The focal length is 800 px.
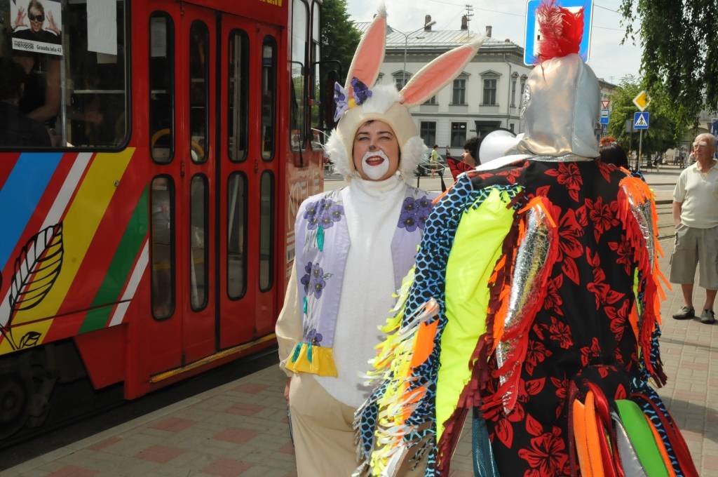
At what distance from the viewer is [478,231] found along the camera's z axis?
220 centimetres

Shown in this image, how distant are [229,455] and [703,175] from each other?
6.09 m

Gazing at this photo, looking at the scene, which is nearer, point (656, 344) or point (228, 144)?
point (656, 344)

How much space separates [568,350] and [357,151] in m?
1.35

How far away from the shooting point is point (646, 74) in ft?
43.4

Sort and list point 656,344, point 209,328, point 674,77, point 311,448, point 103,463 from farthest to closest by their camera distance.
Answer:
1. point 674,77
2. point 209,328
3. point 103,463
4. point 311,448
5. point 656,344

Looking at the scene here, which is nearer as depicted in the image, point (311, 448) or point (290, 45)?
point (311, 448)

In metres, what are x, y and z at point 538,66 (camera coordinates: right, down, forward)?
(0.55, -0.53, 2.45)

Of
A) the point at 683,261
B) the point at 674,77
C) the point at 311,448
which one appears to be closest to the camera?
the point at 311,448

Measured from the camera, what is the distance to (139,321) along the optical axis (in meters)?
5.04

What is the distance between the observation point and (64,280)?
14.6ft

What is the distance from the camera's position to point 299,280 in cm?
326

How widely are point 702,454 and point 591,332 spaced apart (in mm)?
3192

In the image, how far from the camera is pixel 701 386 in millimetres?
6238

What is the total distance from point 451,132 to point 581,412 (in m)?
66.7

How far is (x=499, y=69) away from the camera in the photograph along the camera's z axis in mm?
66250

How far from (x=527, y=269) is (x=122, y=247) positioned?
10.8 feet

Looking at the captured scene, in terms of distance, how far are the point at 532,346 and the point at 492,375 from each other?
0.46 ft

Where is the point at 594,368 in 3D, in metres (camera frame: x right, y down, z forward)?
(0.65, 0.36, 2.21)

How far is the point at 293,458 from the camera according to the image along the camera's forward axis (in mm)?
4562

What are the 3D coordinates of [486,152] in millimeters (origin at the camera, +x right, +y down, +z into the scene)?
(450, -302, 2805)

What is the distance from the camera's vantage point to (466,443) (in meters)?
4.96

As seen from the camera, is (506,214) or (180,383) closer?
(506,214)
